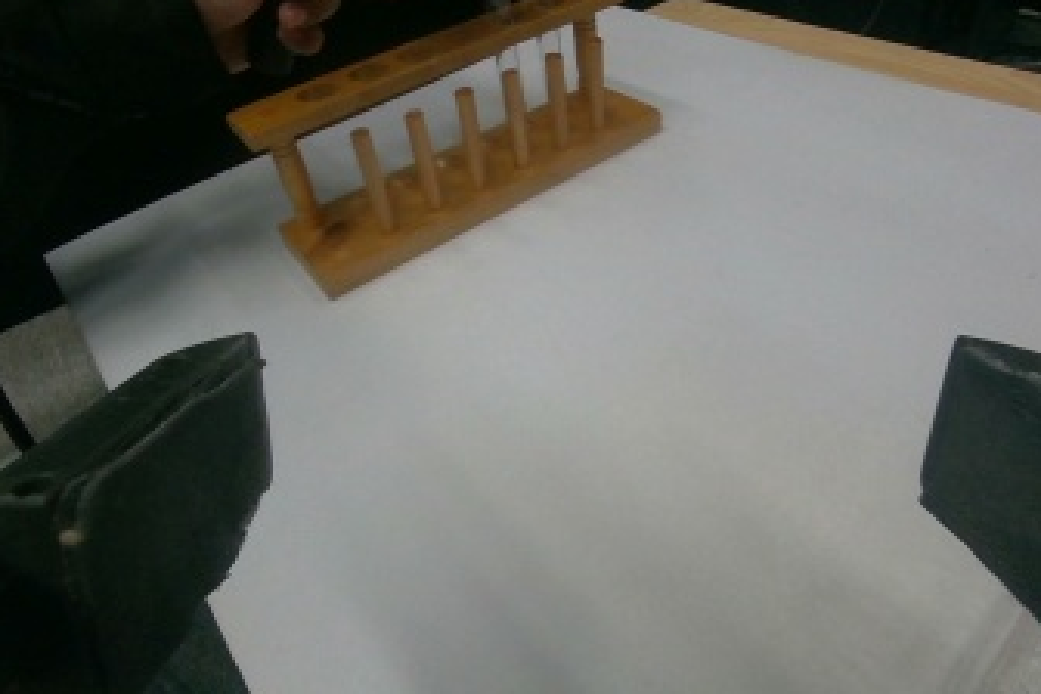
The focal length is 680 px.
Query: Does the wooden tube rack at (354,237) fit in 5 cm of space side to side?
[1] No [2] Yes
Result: [1]
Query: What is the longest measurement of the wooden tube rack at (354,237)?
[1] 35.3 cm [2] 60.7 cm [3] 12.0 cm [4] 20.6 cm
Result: [4]
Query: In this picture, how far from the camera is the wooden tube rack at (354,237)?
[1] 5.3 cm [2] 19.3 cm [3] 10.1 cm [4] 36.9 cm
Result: [4]
